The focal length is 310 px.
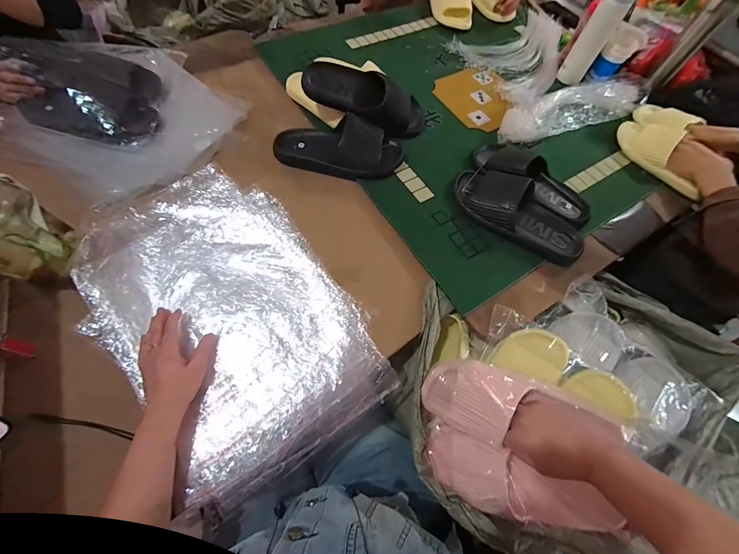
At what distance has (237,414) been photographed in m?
0.453

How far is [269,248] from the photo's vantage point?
0.555 meters

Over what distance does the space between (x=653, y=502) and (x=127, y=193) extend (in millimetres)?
885

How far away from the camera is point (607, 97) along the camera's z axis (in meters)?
0.795

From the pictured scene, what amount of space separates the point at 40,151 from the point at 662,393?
1219 millimetres

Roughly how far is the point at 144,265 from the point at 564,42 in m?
1.257

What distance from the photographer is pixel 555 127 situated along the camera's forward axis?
0.770 meters

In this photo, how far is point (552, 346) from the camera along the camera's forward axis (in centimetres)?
50.5

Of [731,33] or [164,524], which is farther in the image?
[731,33]

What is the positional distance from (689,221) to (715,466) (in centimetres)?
51.4

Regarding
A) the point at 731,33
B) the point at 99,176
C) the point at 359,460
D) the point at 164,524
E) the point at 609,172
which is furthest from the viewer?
the point at 731,33

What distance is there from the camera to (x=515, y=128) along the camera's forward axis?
725mm

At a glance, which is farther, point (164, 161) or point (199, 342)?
point (164, 161)

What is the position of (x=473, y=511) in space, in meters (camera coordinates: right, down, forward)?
(0.144, 0.325, 0.431)

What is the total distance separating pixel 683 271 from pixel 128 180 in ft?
4.193

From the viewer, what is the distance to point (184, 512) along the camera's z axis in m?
0.409

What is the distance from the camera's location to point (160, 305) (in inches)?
20.12

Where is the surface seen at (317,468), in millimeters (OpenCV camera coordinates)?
(-95, 349, 566)

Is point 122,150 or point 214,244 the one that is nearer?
point 214,244

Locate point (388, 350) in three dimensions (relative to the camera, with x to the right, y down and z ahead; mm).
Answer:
(32, 125, 525)

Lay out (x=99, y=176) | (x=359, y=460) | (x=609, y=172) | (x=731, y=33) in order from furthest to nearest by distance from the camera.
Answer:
(x=731, y=33)
(x=609, y=172)
(x=99, y=176)
(x=359, y=460)

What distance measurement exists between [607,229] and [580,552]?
578 mm

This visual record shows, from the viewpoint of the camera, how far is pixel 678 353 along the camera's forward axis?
59.1 centimetres
